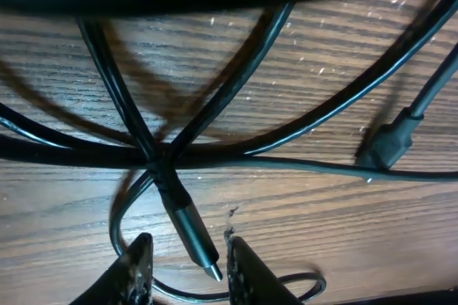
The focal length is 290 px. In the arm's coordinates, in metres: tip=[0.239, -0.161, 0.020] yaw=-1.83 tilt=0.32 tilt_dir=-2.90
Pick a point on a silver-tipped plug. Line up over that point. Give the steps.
Silver-tipped plug: at (194, 235)
Going straight down, the gripper lands at: (185, 217)
Gap right in the image ≈ 0.003 m
Gap up in the image ≈ -0.007 m
Image right, in the arm's axes = (cos(yaw), sin(yaw)) = (cos(-1.83), sin(-1.83)) = (-0.256, -0.967)
Image up, in the arm's axes = (-sin(yaw), cos(yaw)) = (0.967, -0.256)
Move = gap right × image right + gap up × image up = 0.003 × (-0.256, -0.967) + (-0.007) × (0.967, -0.256) = (-0.008, -0.001) m
Target = tip + move = (0.239, -0.161) + (-0.008, -0.001) = (0.231, -0.162) m
Length of the move = √((-0.008)² + (-0.001)²) = 0.008 m
Lined up before moving (within 0.02 m)? 0.008 < 0.02, so yes
